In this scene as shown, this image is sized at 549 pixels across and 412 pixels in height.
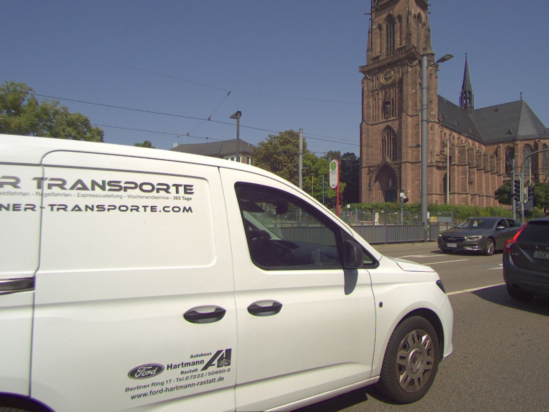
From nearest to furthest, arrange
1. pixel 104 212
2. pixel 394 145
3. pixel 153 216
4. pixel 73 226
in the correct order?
pixel 73 226 < pixel 104 212 < pixel 153 216 < pixel 394 145

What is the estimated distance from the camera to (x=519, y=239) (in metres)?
5.40

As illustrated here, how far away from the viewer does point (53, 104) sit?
1581 mm

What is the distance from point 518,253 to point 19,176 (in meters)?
6.39

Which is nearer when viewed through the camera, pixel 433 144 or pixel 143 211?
pixel 143 211

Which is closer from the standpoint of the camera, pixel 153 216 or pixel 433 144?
pixel 153 216

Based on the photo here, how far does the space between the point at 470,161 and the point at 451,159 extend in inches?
261

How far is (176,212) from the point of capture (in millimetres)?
1758

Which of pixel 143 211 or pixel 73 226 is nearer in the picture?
pixel 73 226

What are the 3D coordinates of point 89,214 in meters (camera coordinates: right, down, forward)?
(-0.87, 0.04, 1.55)

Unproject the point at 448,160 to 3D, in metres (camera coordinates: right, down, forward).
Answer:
(36.00, -9.02, 71.24)

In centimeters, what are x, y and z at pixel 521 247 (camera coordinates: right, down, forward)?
(387, 63, 540)

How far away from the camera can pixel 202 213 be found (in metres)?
1.91

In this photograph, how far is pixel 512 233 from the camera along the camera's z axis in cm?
567

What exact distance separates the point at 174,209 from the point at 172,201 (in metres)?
0.04

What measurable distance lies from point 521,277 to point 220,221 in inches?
212

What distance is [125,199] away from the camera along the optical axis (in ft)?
5.36

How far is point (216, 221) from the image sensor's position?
185cm

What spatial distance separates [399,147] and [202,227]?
73428 millimetres

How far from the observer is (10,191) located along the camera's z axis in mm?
1465

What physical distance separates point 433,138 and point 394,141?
9.71 m

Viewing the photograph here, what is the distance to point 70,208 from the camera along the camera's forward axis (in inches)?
59.6

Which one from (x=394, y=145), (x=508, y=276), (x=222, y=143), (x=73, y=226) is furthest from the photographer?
(x=394, y=145)
